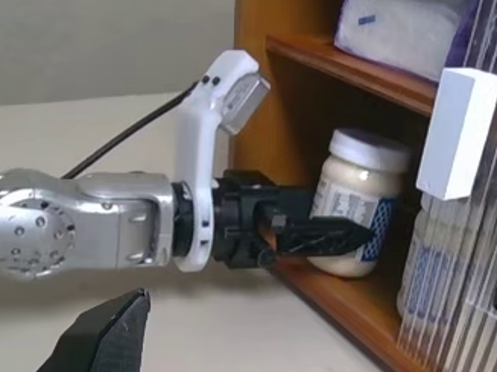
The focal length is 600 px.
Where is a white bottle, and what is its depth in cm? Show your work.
Pixel: (362, 179)
Endpoints: (317, 192), (391, 215)
Size in the image = sqrt((391 - 317)^2 + (215 - 192)^2) = 77 px
Actual size: about 5.0 cm
Depth = focal length * actual size / size in the image = 600 * 5.0 / 77 = 39.0 cm
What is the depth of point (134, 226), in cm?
33.0
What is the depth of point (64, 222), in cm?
30.8
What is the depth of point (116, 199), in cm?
32.2
